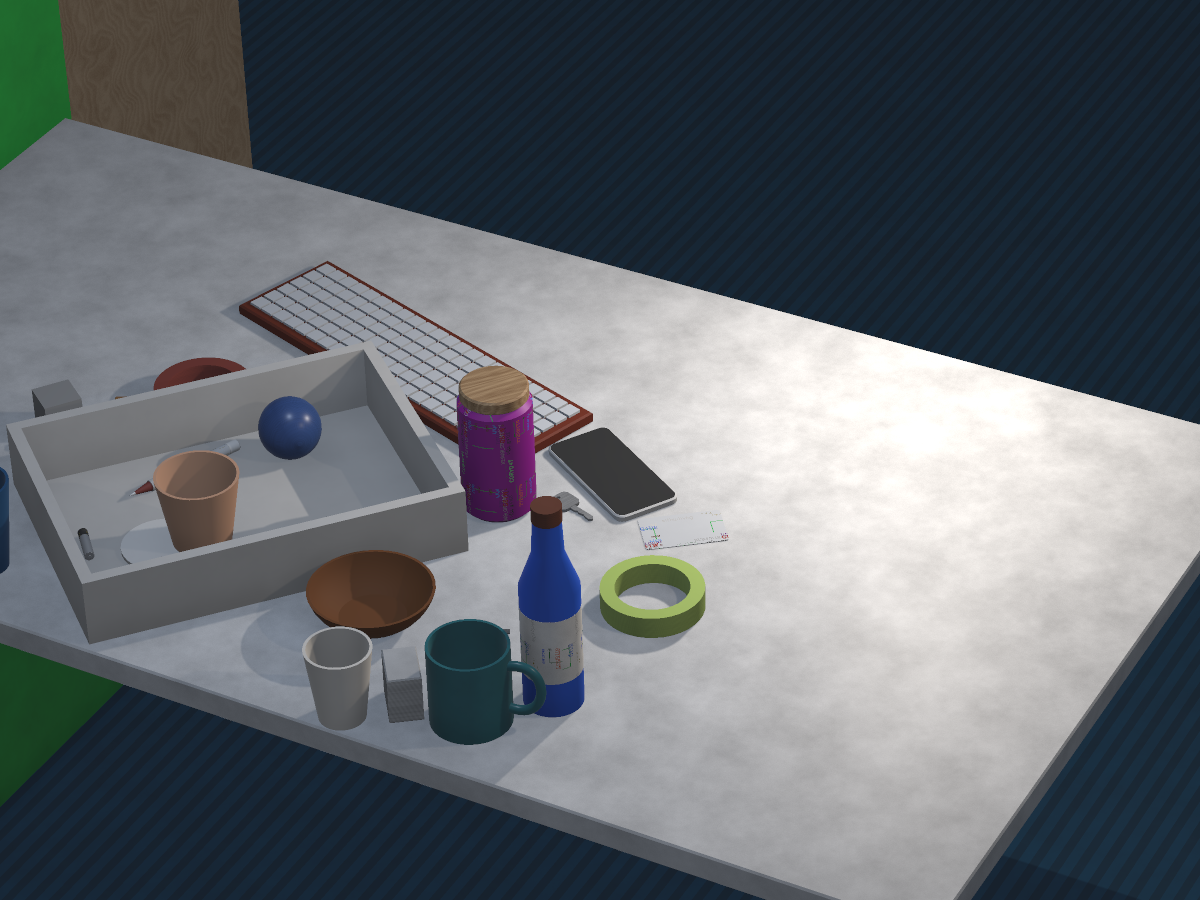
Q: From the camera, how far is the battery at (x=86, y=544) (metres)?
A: Looking through the camera, the battery at (x=86, y=544) is about 4.22m away.
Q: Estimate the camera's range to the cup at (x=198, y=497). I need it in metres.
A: Along the camera's viewing axis, the cup at (x=198, y=497) is 4.24m out.
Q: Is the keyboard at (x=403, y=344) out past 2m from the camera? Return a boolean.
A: true
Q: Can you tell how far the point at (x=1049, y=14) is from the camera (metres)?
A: The point at (x=1049, y=14) is at a depth of 6.85m.
